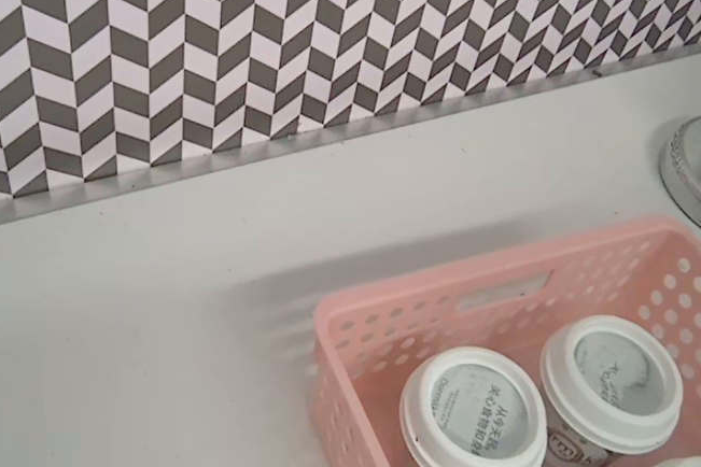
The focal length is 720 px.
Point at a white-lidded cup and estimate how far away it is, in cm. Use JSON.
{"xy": [610, 373], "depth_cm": 39.5}
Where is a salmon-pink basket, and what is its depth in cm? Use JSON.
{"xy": [639, 270], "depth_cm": 47.4}
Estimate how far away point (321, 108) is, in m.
0.591
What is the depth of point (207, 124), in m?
0.548
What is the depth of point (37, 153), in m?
0.495
